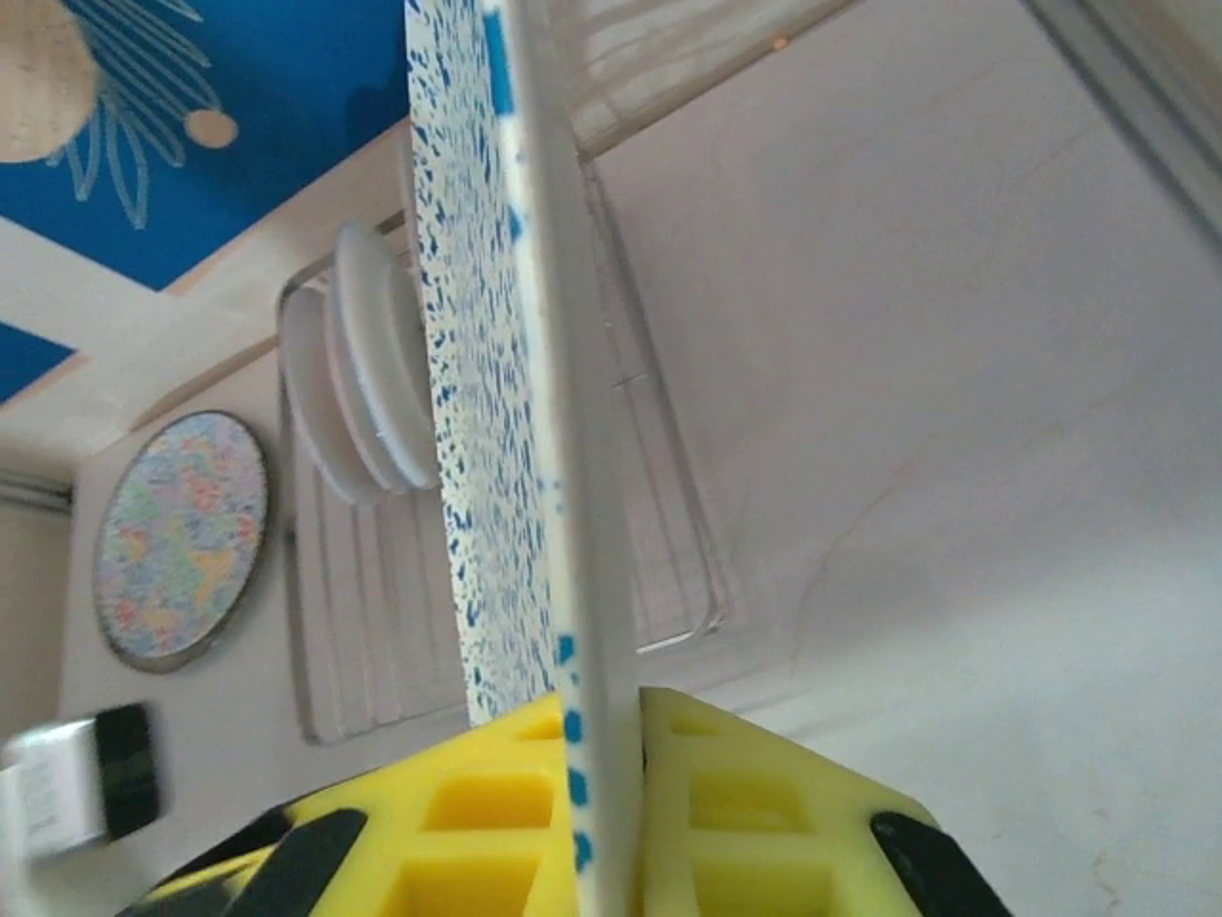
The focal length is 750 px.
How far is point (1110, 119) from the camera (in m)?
0.488
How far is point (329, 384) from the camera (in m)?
0.528
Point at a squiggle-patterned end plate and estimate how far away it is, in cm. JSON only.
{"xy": [180, 539], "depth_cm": 76.7}
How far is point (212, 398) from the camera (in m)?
0.842
